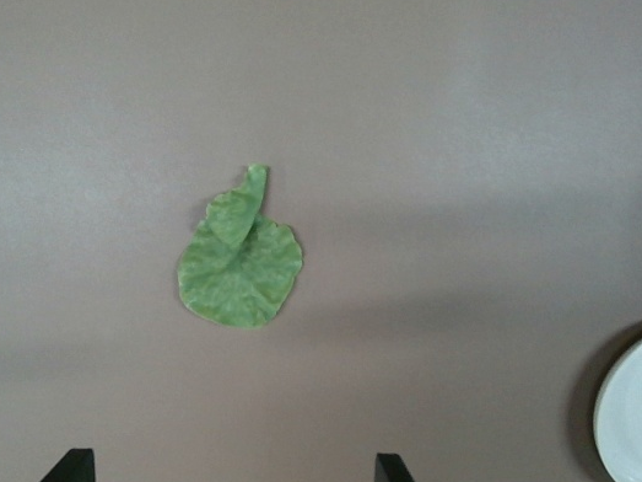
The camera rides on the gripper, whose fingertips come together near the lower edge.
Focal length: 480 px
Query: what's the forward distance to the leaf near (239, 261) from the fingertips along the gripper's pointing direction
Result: Approximately 27.6 cm.
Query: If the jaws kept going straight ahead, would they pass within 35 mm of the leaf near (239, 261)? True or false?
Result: False.
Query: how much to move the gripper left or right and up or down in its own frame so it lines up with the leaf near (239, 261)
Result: 1.3 cm left; 7.0 cm up.
